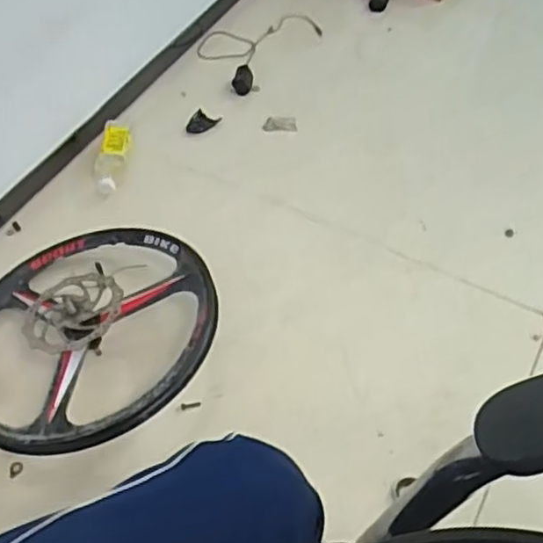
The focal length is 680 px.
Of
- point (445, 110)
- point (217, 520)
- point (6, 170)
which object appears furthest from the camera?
point (445, 110)

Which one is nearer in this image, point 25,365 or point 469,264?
point 25,365

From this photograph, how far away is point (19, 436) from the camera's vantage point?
0.90 meters

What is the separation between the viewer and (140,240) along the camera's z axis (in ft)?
3.76

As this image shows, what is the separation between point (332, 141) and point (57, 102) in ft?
1.78

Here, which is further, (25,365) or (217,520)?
(25,365)

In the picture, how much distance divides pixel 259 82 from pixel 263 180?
1.123ft

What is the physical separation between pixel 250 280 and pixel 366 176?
0.35m

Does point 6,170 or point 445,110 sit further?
point 445,110

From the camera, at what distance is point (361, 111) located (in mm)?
1487

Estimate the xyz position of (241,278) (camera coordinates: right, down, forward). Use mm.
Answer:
(-50, 11, 1113)

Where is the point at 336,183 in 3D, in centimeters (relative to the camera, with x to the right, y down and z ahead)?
(12.1, -16.6, 128.7)

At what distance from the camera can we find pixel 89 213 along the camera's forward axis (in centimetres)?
127.0

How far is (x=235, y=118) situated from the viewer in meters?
1.44

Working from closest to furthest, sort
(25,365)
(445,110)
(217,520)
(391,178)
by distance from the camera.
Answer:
(217,520), (25,365), (391,178), (445,110)

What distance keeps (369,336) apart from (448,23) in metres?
0.96

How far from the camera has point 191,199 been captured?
49.12 inches

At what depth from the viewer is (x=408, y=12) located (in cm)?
167.4

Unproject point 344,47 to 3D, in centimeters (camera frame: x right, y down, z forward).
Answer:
(17.2, -52.6, 161.2)

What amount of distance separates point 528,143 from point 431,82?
0.884ft

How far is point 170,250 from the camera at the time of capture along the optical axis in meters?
1.12

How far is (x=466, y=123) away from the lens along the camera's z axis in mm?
1555

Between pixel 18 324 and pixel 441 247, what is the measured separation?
73.7 centimetres
